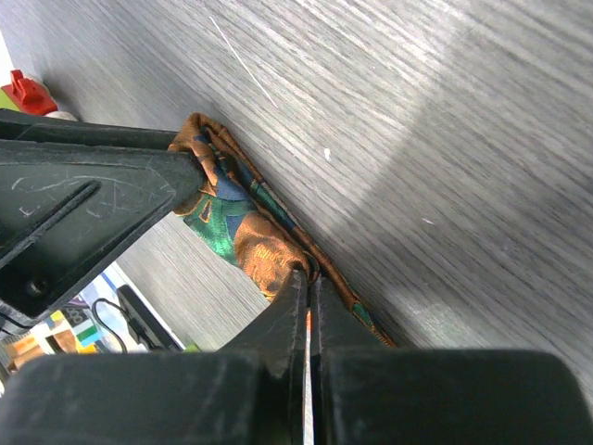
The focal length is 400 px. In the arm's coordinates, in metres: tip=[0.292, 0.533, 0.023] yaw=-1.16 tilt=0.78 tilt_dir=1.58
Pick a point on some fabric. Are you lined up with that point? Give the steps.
Fabric: pixel (234, 212)
Where the gripper would land if lowered straight down: (321, 268)
Offset right in the image ≈ -0.028 m
Offset up in the image ≈ 0.020 m
Image right, in the arm's axes = (cos(yaw), sin(yaw)) = (cos(-1.16), sin(-1.16)) = (0.399, -0.917)
Image up, in the arm's axes = (-sin(yaw), cos(yaw)) = (0.917, 0.399)
Move = offset right * image right + offset up * image up = -0.028 * (0.399, -0.917) + 0.020 * (0.917, 0.399) = (0.007, 0.034) m
Target = tip + move = (0.292, 0.533) + (0.007, 0.034) = (0.299, 0.567) m
Distance to move = sqrt(0.007^2 + 0.034^2) = 0.035 m
Lined up (within 0.02 m)? 0.035 >= 0.02, so no
